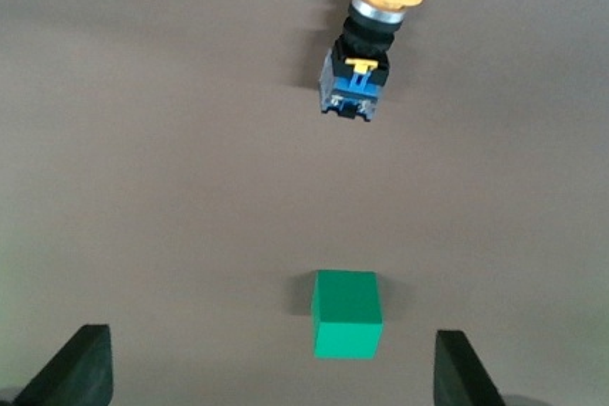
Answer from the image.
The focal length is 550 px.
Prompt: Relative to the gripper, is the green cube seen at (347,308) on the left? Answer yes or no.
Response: no

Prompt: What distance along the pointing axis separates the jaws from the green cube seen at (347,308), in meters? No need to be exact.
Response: roughly 0.25 m

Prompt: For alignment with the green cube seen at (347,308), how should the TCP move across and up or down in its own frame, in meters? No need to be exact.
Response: 0.04 m to the right; 0.08 m down

